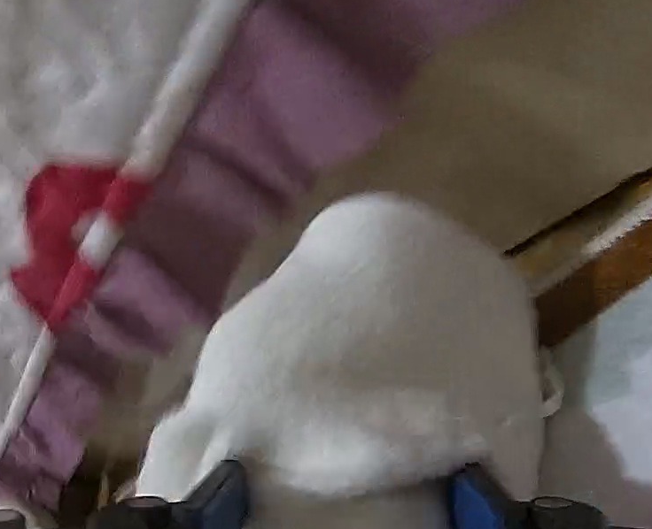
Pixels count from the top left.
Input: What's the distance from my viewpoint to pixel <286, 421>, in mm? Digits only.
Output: 140
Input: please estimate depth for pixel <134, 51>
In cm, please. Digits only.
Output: 18.2
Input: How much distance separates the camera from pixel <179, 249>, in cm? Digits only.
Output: 25.5
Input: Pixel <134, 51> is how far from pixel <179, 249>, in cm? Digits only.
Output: 9.2
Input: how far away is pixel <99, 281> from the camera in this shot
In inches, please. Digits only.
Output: 11.0
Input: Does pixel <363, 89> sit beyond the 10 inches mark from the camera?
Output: Nope.
